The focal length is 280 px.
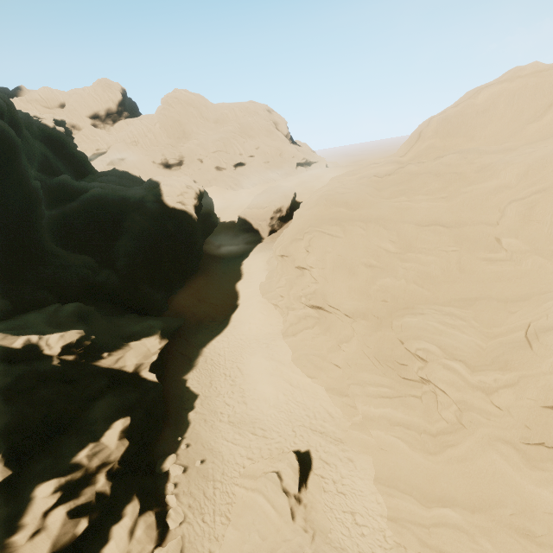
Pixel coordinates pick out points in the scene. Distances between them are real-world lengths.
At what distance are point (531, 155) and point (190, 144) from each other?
226 feet

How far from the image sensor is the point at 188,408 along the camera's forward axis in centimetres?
1838

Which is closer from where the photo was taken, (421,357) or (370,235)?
(421,357)

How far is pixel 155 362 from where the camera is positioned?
2062 cm

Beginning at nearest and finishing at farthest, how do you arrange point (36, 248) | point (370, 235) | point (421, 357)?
point (421, 357) → point (370, 235) → point (36, 248)

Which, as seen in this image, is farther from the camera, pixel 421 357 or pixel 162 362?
pixel 162 362

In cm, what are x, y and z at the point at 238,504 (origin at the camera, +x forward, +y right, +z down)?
(1262, -175, 1039)

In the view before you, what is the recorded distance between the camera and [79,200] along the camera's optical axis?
3044 centimetres

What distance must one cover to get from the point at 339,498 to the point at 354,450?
2.32 m

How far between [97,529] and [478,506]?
47.3 feet

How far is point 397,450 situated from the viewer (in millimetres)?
12414

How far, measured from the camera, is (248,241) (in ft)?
141

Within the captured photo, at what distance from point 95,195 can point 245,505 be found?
3262 centimetres

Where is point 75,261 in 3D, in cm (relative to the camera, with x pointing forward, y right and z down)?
(2609, -1896, -143)

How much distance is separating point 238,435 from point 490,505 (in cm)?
1188

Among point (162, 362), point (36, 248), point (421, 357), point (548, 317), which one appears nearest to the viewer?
point (548, 317)

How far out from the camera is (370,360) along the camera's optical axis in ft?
50.4

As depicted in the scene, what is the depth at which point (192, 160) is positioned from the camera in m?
68.2

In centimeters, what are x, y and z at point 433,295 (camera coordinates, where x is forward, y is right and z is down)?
(1374, 779, 97)

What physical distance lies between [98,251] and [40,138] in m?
21.5

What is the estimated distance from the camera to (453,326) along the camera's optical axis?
476 inches

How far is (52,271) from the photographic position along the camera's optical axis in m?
23.6

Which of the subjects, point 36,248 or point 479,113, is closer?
point 479,113
